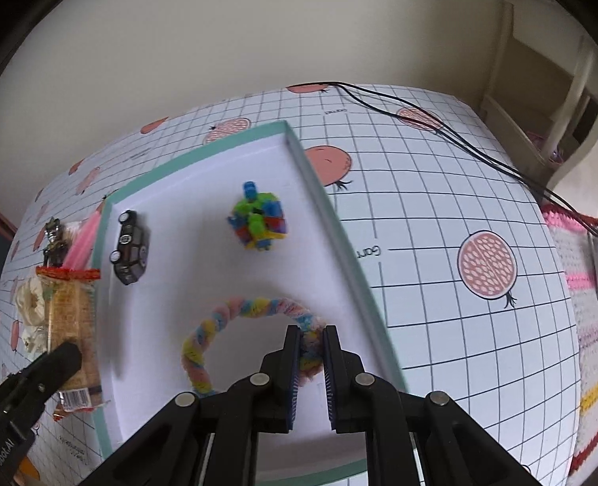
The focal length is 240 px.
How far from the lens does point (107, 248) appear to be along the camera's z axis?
0.679 ft

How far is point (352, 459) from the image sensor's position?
0.340 feet

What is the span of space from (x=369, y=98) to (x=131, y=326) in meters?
0.40

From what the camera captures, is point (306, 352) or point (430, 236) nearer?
point (306, 352)

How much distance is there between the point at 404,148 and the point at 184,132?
30.8 centimetres

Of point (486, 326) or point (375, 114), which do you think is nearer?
point (486, 326)

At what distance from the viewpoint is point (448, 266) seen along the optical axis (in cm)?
16.3

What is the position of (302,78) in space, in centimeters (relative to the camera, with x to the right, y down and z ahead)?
(0.4, -30.3, 37.3)

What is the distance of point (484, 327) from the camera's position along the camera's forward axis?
13.4 centimetres

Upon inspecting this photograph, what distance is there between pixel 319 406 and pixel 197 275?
134 mm

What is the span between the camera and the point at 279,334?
153 millimetres

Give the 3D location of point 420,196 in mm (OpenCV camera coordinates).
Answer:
(109, -44, 200)

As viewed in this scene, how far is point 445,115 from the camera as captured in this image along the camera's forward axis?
272 mm

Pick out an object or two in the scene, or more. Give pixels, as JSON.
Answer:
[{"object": "pipe-cleaner ring", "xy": [240, 310]}]

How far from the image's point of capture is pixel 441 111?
0.28 m

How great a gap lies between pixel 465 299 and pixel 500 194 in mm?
141

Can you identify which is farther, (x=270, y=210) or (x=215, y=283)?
(x=215, y=283)

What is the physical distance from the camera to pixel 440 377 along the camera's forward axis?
123 millimetres
